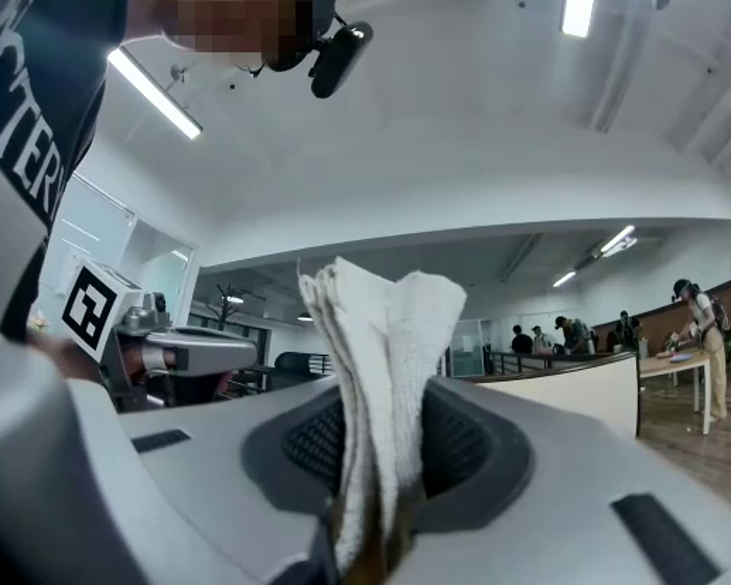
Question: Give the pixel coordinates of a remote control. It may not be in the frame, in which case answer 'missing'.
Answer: missing

